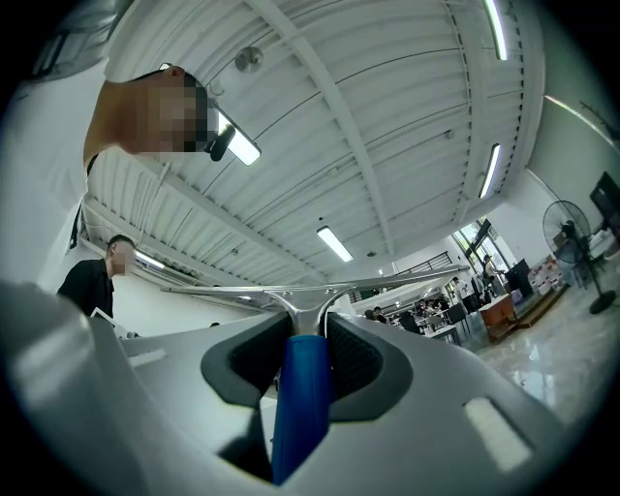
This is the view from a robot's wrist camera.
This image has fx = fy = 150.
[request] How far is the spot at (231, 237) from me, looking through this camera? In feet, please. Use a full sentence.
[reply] The camera sees the spot at (231, 237) at a depth of 8.0 ft.
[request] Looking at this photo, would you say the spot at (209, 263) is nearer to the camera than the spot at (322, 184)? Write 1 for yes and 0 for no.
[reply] 0
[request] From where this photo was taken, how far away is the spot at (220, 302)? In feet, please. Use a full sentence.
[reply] The spot at (220, 302) is at a depth of 13.6 ft.
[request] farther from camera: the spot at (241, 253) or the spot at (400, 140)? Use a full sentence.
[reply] Of the spot at (241, 253) and the spot at (400, 140), the more distant from the viewpoint is the spot at (241, 253).
